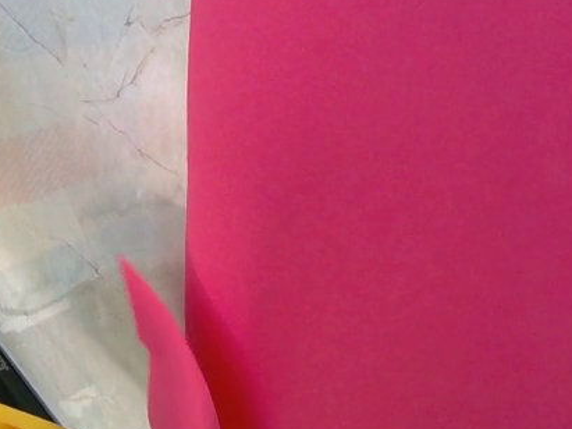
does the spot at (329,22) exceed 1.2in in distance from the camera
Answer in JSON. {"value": true}
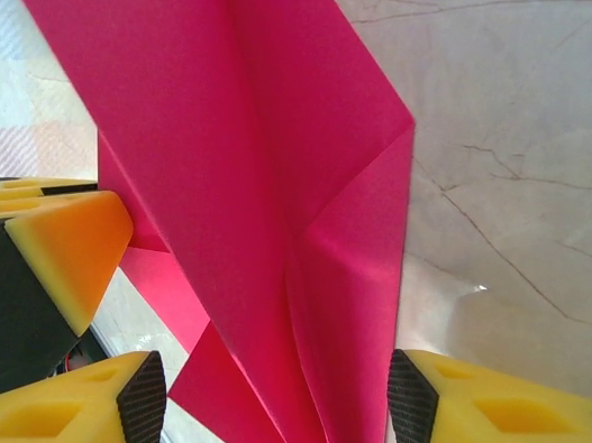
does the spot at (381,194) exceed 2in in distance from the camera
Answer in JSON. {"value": true}
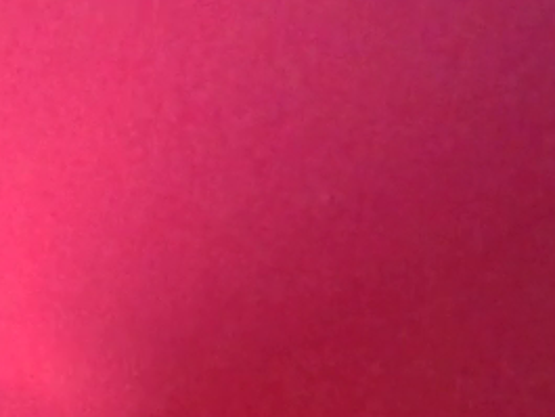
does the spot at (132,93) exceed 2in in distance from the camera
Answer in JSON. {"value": true}
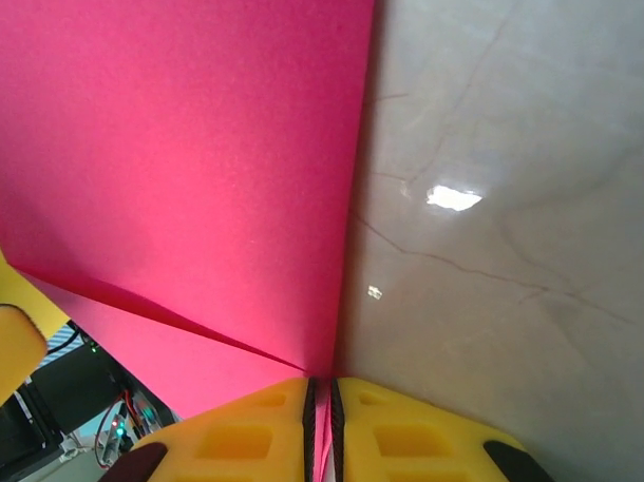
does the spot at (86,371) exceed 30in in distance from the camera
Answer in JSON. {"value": false}
